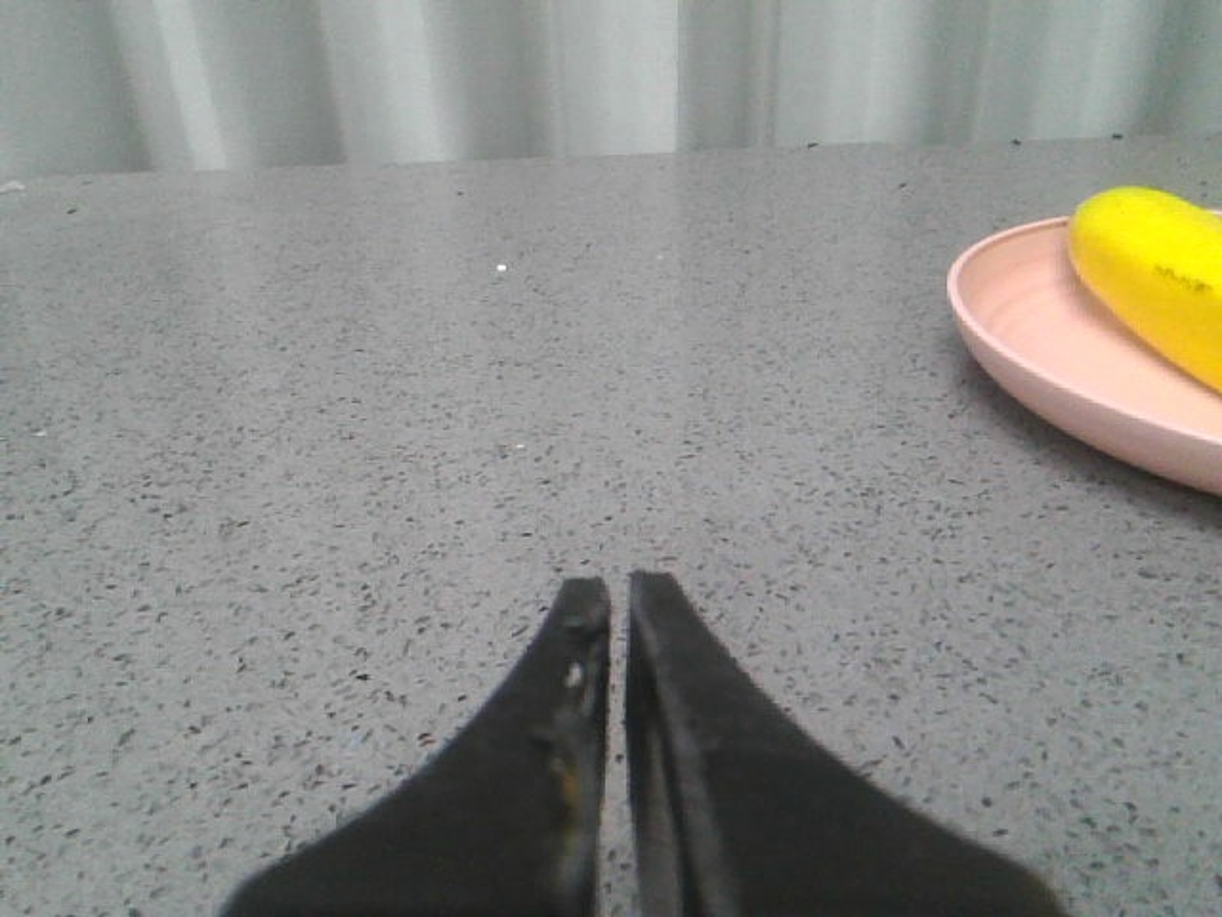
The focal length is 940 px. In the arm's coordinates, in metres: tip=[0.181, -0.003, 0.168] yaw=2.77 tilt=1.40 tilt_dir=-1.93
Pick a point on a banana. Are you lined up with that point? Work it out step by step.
Banana: at (1156, 277)
Going straight down, the gripper lands: below the image
Offset right in the image ~ 0.167 m
Offset up in the image ~ 0.188 m
Image right, in the arm's axes = (cos(yaw), sin(yaw)) = (cos(2.77), sin(2.77)) = (-0.932, 0.363)
Image up, in the arm's axes = (-sin(yaw), cos(yaw)) = (-0.363, -0.932)
Move = offset right * image right + offset up * image up = 0.167 * (-0.932, 0.363) + 0.188 * (-0.363, -0.932) = (-0.224, -0.115) m
Target = tip + move = (0.181, -0.003) + (-0.224, -0.115) = (-0.043, -0.118) m
Distance to move = sqrt((-0.224)**2 + (-0.115)**2) = 0.252 m
Lined up (within 0.02 m)? 0.252 >= 0.02, so no
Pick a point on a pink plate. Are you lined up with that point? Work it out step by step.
Pink plate: at (1041, 344)
Going straight down, the gripper lands: below the image
Offset right in the image ~ 0.145 m
Offset up in the image ~ 0.203 m
Image right, in the arm's axes = (cos(yaw), sin(yaw)) = (cos(2.77), sin(2.77)) = (-0.932, 0.363)
Image up, in the arm's axes = (-sin(yaw), cos(yaw)) = (-0.363, -0.932)
Move = offset right * image right + offset up * image up = 0.145 * (-0.932, 0.363) + 0.203 * (-0.363, -0.932) = (-0.209, -0.137) m
Target = tip + move = (0.181, -0.003) + (-0.209, -0.137) = (-0.028, -0.140) m
Distance to move = sqrt((-0.209)**2 + (-0.137)**2) = 0.250 m
Lined up (within 0.02 m)? 0.250 >= 0.02, so no
